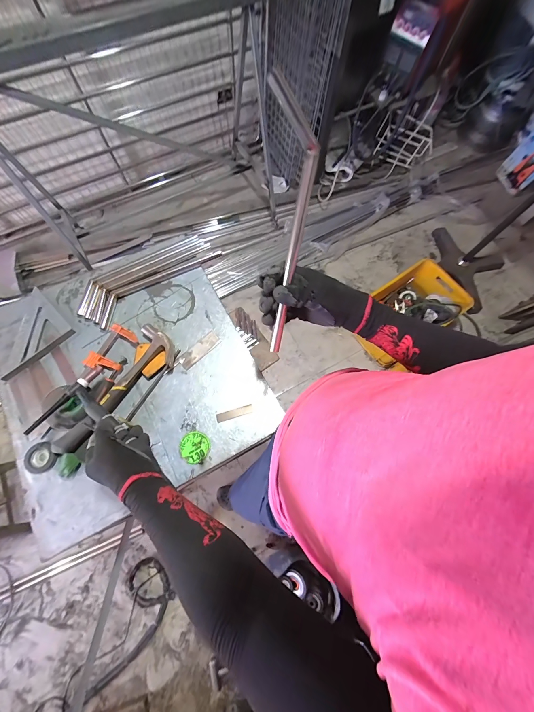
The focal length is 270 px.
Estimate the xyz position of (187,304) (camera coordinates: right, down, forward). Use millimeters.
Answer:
(-206, -132, 691)

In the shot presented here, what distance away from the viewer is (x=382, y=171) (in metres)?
2.077

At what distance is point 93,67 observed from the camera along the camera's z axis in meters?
1.420

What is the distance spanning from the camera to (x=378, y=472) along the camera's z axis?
9.90 inches

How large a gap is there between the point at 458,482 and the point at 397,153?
2.648 m

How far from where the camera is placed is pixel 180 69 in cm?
159.0

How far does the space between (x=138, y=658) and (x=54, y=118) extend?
2.742m

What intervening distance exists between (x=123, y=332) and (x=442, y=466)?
67.1 centimetres

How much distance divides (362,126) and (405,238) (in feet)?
2.608

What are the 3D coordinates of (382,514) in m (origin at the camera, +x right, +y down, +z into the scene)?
(0.096, 0.132, 0.223)

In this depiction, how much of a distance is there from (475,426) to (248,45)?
1928 mm

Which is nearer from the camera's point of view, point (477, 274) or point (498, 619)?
point (498, 619)

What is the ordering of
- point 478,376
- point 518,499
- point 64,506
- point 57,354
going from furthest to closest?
point 57,354
point 64,506
point 478,376
point 518,499

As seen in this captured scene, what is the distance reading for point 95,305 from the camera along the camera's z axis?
67.8cm

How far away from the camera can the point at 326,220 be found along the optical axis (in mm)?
1911

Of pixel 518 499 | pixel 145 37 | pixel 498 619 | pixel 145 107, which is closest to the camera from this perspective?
pixel 498 619

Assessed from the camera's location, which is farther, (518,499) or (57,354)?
(57,354)

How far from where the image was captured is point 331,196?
2.037m

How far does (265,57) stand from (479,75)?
1.475 meters

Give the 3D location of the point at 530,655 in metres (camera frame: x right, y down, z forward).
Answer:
(0.122, 0.139, 0.124)

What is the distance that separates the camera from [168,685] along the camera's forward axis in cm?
114.2

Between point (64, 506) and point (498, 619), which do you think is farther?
point (64, 506)

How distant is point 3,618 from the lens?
1191 millimetres
